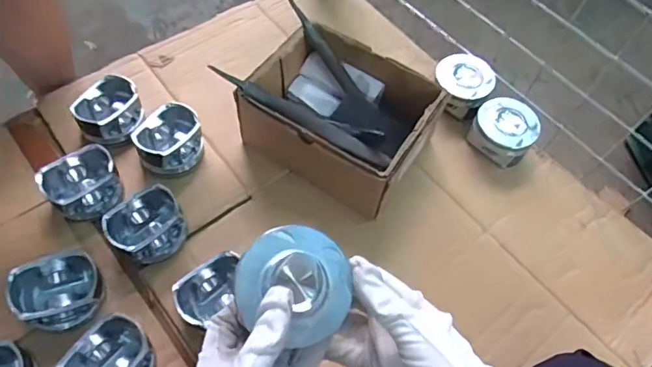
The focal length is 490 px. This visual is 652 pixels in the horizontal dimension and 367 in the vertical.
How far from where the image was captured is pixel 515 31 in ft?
1.902

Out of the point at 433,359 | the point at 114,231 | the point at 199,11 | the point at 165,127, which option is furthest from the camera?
the point at 199,11

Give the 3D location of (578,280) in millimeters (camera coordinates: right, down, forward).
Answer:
(282, 109, 545)

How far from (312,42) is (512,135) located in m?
0.264

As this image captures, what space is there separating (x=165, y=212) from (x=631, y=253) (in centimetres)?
53.4

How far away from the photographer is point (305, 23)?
1.914 ft

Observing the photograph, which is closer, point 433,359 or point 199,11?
point 433,359

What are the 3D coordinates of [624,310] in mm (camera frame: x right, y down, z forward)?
(325, 138, 530)

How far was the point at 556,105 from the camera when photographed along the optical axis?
0.591m

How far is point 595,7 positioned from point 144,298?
545 millimetres

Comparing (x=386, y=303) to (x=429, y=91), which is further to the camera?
(x=429, y=91)

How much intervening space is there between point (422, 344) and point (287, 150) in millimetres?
342

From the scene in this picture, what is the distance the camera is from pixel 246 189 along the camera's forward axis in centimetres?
58.5

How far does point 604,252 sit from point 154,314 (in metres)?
0.500

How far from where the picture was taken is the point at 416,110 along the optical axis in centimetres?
58.0

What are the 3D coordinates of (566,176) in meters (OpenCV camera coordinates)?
(0.303, -0.009, 0.614)

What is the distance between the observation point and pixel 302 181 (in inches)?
23.32

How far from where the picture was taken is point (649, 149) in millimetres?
524

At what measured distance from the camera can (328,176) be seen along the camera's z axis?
58.1 centimetres

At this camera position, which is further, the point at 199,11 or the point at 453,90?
the point at 199,11

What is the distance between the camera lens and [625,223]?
0.577 meters

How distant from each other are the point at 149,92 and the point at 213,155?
0.415ft

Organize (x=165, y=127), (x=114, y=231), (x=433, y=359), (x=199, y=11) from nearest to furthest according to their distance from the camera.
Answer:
1. (x=433, y=359)
2. (x=114, y=231)
3. (x=165, y=127)
4. (x=199, y=11)
